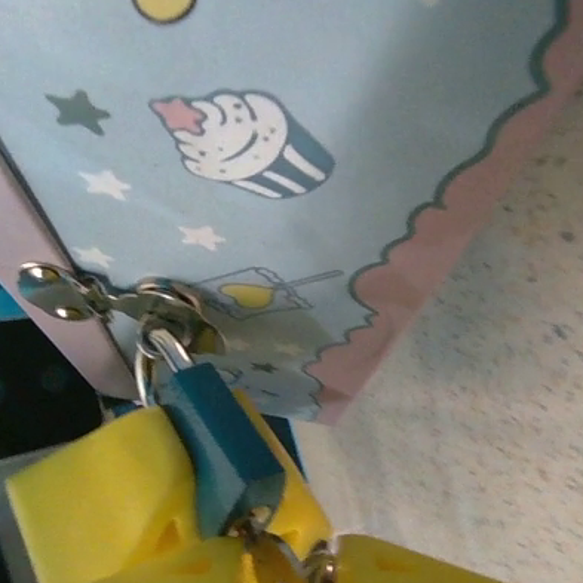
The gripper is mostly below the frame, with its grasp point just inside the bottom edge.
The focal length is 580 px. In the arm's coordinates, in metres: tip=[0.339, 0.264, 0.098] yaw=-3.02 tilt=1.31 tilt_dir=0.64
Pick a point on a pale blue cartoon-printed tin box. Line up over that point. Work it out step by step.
Pale blue cartoon-printed tin box: pixel (241, 141)
Going straight down, the gripper lands at: (289, 562)
Offset right in the image ≈ -0.034 m
Offset up in the image ≈ 0.054 m
Image right, in the arm's axes = (cos(yaw), sin(yaw)) = (cos(-3.02), sin(-3.02)) = (-0.993, -0.121)
Image up, in the arm's axes = (-sin(yaw), cos(yaw)) = (0.121, -0.993)
Move = offset right × image right + offset up × image up = -0.034 × (-0.993, -0.121) + 0.054 × (0.121, -0.993) = (0.040, -0.050) m
Target = tip + move = (0.339, 0.264) + (0.040, -0.050) = (0.379, 0.214) m
Length of the move = √(0.040² + (-0.050)²) = 0.064 m
Lined up before the move (within 0.02 m)? 0.064 ≥ 0.02, so no
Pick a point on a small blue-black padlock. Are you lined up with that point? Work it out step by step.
Small blue-black padlock: pixel (241, 478)
Going straight down, the gripper lands at: (289, 562)
Offset right in the image ≈ -0.009 m
Offset up in the image ≈ 0.017 m
Image right, in the arm's axes = (cos(yaw), sin(yaw)) = (cos(-3.02), sin(-3.02)) = (-0.993, -0.121)
Image up, in the arm's axes = (-sin(yaw), cos(yaw)) = (0.121, -0.993)
Move = offset right × image right + offset up × image up = -0.009 × (-0.993, -0.121) + 0.017 × (0.121, -0.993) = (0.011, -0.016) m
Target = tip + move = (0.339, 0.264) + (0.011, -0.016) = (0.350, 0.248) m
Length of the move = √(0.011² + (-0.016)²) = 0.019 m
Lined up (within 0.02 m)? 0.019 < 0.02, so yes
